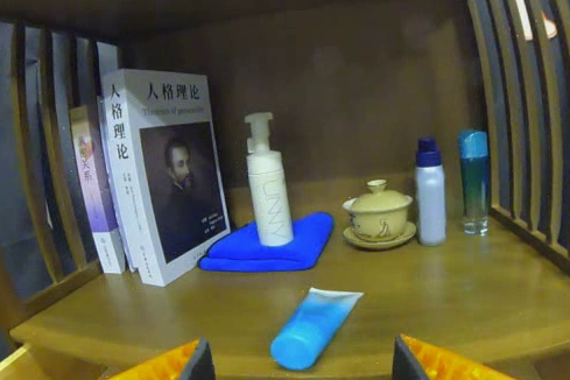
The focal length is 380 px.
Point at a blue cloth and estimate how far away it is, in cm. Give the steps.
Location: (237, 254)
Opposite edges: (203, 257), (327, 238)
Apparent size = sqrt((327 - 203)^2 + (257 - 238)^2) = 125 px
Physical size ≈ 15.2 cm
Depth = focal length * physical size / apparent size = 380 * 15.2 / 125 = 46.2 cm
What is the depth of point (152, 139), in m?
0.402
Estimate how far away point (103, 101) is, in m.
0.412
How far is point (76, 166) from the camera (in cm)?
41.8
